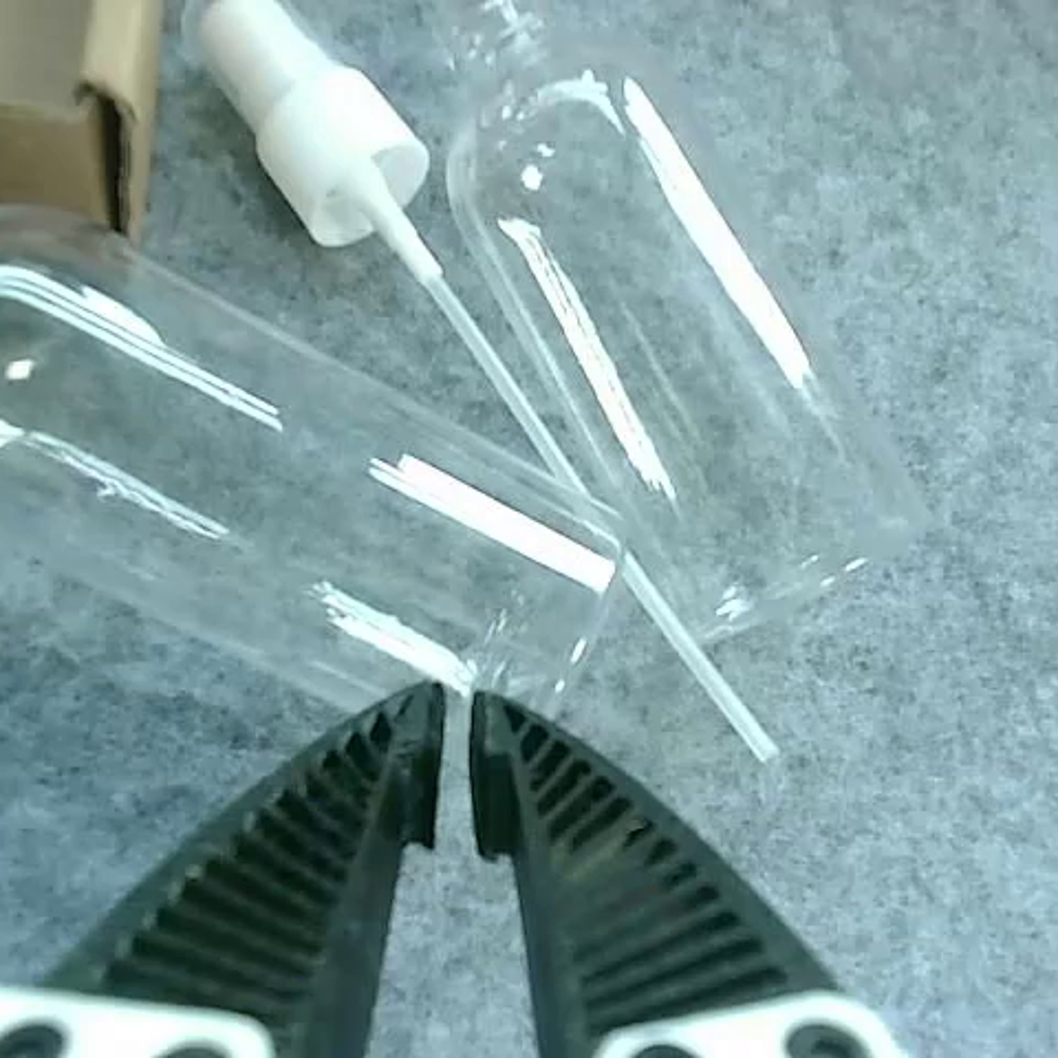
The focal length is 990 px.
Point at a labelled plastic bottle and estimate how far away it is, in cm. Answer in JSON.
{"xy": [58, 391], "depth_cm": 13.6}
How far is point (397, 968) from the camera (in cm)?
14.1
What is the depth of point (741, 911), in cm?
8.9
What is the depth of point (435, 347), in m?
0.17
